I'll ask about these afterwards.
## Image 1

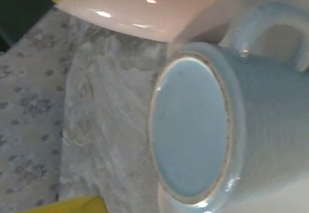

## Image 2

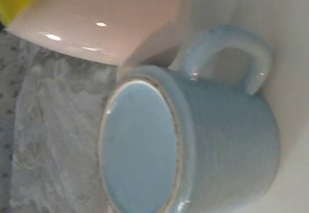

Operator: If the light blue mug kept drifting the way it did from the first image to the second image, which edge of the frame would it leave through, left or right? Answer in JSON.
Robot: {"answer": "left"}
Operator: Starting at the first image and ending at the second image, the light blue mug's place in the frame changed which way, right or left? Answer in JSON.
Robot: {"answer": "left"}
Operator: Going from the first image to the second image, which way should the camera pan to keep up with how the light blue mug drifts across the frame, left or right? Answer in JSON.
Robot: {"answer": "left"}
